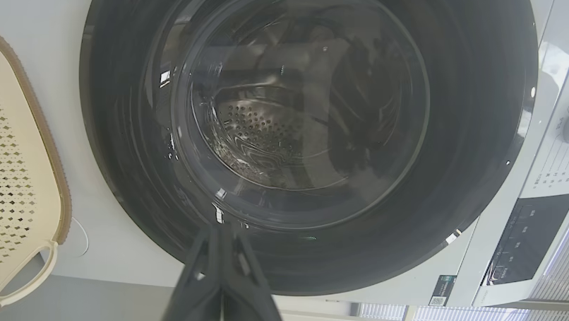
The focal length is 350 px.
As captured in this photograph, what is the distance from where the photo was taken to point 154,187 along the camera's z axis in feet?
1.339

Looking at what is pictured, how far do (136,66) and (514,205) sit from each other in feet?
1.555

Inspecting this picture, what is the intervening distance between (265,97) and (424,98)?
16.7 centimetres

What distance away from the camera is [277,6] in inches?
14.11

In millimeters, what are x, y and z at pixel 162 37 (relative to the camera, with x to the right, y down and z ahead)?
(-125, -128, 345)

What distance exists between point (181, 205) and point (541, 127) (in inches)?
16.38

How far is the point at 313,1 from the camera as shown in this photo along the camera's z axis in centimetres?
35.6

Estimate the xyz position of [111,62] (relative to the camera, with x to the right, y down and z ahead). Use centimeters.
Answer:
(-18.0, -10.3, 34.0)

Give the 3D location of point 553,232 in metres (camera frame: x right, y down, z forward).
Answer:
(0.344, 0.094, 0.488)

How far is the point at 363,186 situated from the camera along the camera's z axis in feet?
1.436

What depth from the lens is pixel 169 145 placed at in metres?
0.404

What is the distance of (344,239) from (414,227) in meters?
0.081

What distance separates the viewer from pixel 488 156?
1.213 feet

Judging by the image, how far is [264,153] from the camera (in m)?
0.432

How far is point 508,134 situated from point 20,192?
1.884 feet

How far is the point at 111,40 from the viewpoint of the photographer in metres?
0.330

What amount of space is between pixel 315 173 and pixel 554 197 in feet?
0.942

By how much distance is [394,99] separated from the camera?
15.52 inches
